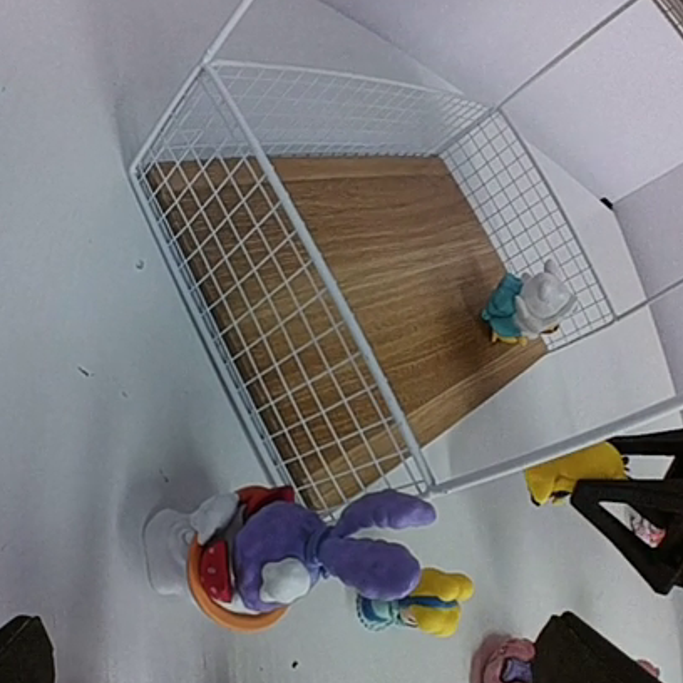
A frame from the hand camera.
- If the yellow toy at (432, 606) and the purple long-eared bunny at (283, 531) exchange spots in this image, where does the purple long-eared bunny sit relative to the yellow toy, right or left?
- Right.
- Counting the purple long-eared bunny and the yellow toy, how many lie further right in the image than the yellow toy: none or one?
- None.
